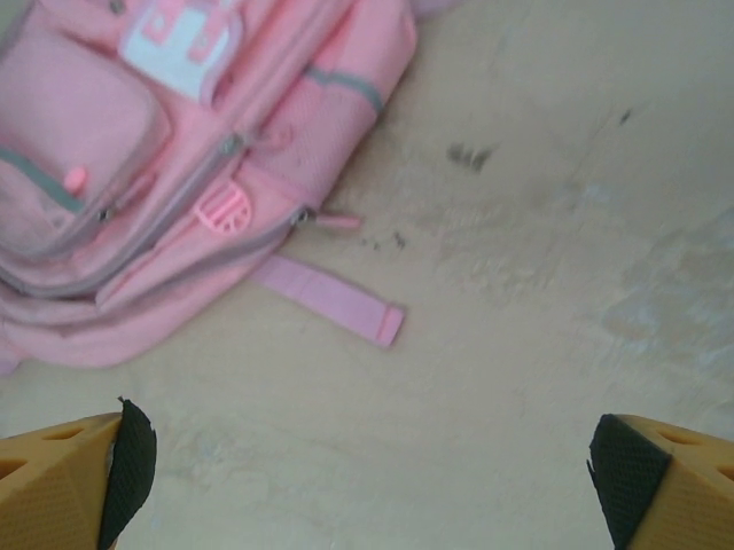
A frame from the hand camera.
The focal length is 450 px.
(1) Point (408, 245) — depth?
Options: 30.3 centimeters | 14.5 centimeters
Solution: 30.3 centimeters
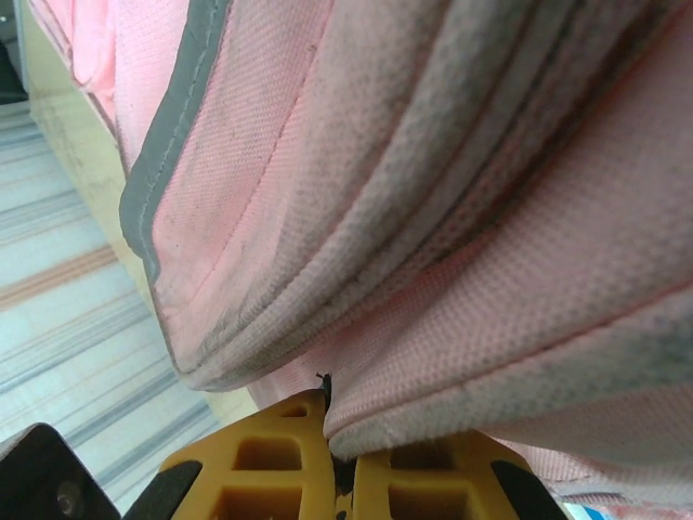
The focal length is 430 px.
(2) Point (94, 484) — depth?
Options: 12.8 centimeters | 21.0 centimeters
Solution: 12.8 centimeters
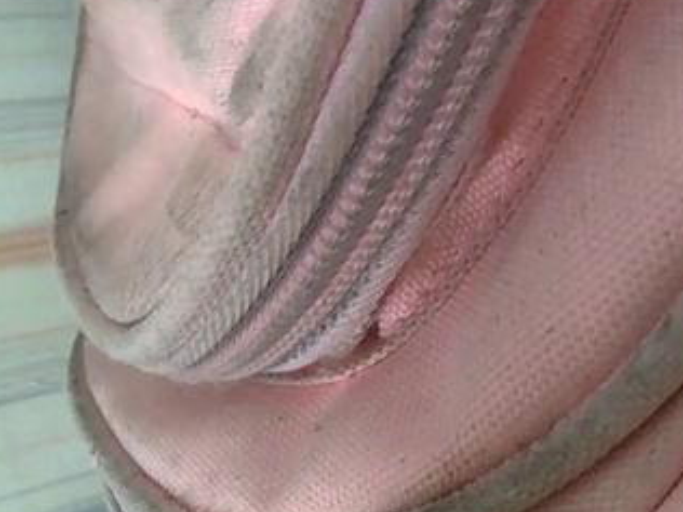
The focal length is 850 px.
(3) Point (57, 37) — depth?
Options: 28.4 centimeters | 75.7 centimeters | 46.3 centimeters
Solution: 75.7 centimeters
